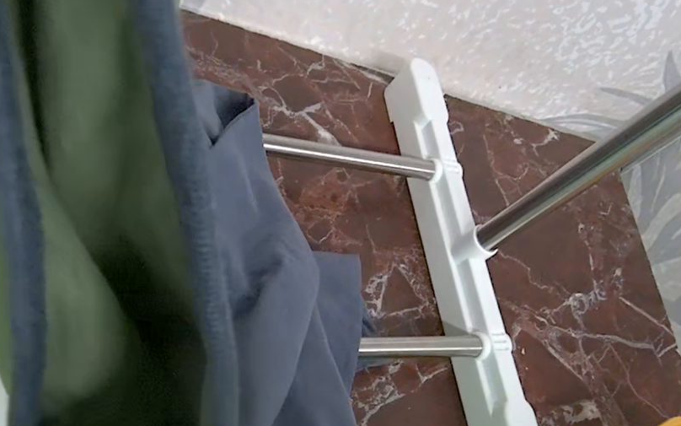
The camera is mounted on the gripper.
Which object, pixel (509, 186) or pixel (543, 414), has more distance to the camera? Pixel (509, 186)
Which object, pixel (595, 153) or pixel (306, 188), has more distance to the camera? Pixel (306, 188)
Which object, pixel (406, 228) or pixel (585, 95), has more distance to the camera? Pixel (585, 95)
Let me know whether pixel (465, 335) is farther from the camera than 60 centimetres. No
